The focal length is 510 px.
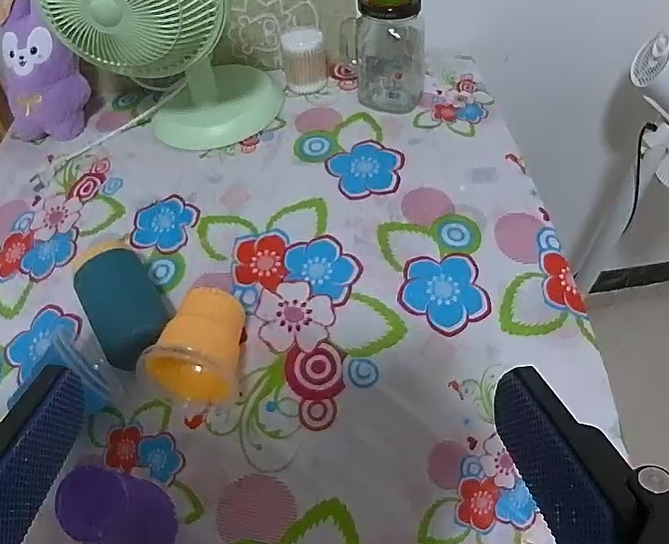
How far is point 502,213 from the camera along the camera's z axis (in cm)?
49.0

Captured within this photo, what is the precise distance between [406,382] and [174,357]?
0.18 metres

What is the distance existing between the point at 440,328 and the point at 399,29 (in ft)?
1.07

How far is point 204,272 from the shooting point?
18.45 inches

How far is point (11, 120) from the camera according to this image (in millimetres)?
673

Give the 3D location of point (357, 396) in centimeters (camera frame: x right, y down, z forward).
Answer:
(1.9, 9.6, 38.6)

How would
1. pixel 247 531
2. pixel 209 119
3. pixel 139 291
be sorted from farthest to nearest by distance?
1. pixel 209 119
2. pixel 139 291
3. pixel 247 531

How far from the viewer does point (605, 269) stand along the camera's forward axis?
1.22 m

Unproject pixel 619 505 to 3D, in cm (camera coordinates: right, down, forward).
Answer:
(4.8, 3.9, 6.8)

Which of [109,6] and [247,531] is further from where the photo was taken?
[109,6]

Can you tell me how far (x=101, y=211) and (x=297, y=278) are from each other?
251mm

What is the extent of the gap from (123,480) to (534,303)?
35.3 centimetres

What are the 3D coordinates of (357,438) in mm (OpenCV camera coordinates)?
(19, 124, 365)

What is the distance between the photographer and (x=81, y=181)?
0.57 meters

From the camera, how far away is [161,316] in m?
0.39

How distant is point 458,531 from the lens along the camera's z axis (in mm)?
316

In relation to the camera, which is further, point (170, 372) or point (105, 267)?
point (105, 267)

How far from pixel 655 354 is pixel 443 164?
1.02 m

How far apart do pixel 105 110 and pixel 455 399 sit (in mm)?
613

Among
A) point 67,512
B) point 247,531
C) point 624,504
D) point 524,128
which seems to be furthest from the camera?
point 524,128

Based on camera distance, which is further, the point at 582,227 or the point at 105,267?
the point at 582,227

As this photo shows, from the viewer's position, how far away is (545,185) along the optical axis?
0.92 metres

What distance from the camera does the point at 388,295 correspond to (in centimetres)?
44.1
